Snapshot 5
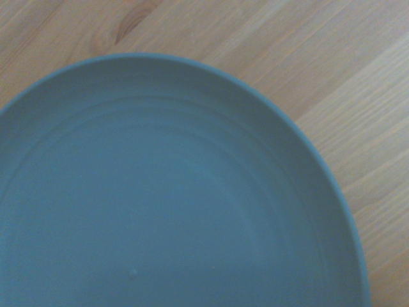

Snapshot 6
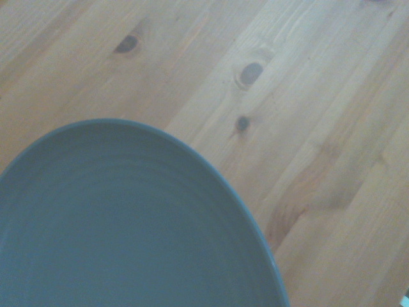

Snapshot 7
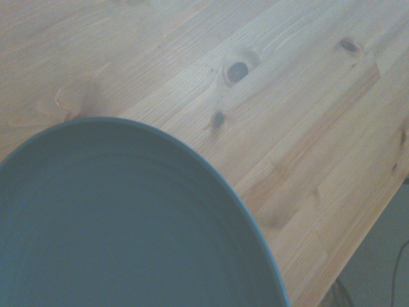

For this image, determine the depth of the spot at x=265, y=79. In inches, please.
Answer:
That's 18.2 inches.
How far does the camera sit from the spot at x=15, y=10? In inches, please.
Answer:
Depth: 11.9 inches.
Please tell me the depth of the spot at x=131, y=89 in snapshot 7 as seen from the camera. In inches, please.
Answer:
The camera is 14.2 inches from the spot at x=131, y=89 in snapshot 7.
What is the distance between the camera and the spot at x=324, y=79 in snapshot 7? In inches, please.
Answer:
It's roughly 20.7 inches from the lens.
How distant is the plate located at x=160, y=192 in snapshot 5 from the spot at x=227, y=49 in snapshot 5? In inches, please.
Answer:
Around 3.0 inches.
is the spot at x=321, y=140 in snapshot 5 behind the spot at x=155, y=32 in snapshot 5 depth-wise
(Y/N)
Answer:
N.
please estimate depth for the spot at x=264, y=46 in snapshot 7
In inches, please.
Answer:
18.0 inches.
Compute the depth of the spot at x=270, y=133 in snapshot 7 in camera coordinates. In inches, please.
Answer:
Roughly 18.5 inches from the viewpoint.
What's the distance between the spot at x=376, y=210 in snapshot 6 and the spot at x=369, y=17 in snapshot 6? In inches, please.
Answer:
It comes to 9.8 inches.
